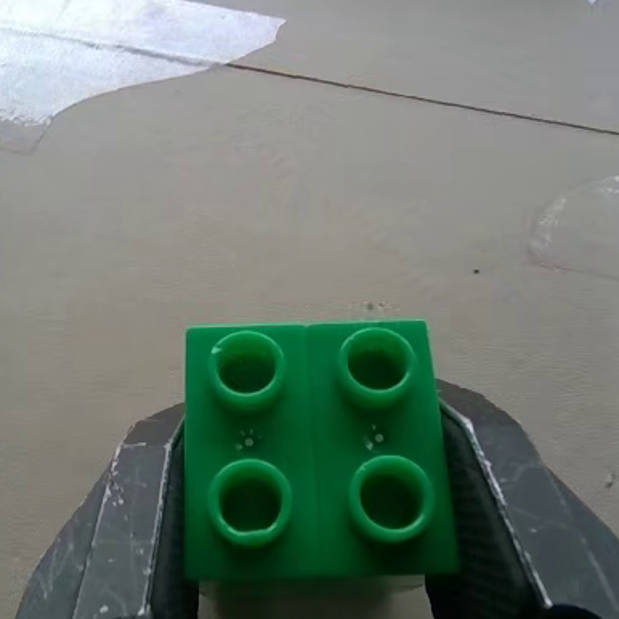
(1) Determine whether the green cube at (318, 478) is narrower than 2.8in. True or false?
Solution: True.
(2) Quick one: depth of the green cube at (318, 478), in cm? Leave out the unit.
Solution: 7.5
